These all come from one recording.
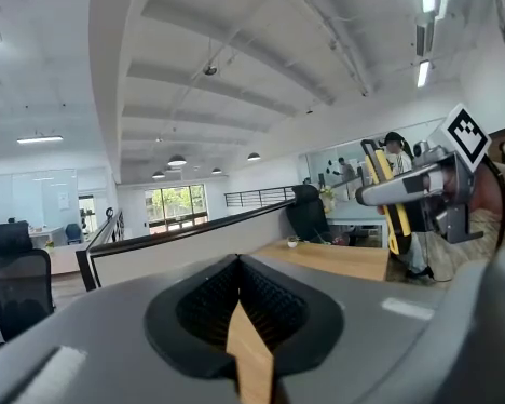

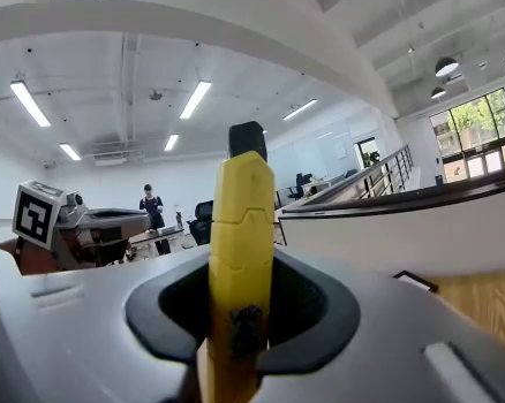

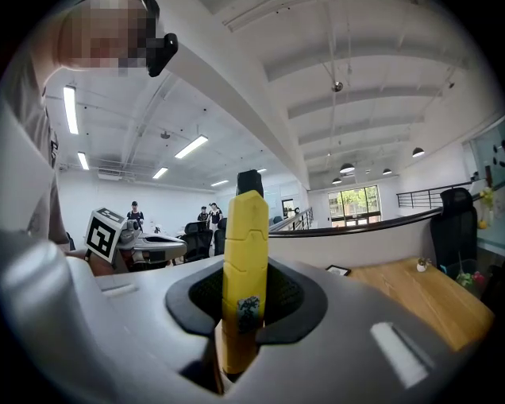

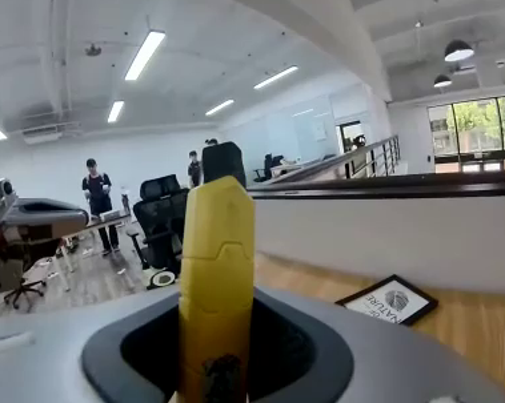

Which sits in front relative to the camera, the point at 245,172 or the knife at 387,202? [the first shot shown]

knife at 387,202

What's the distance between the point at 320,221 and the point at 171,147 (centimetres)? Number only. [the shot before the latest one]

772

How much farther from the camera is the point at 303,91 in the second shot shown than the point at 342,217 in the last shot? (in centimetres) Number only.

399

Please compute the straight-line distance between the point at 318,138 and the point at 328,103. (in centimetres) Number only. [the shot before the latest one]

159

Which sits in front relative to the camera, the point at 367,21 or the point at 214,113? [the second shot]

point at 367,21

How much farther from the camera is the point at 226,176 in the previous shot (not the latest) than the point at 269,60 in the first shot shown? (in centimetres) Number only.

393

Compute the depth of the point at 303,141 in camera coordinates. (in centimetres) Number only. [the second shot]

552

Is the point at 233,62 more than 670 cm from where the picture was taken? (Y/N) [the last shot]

N

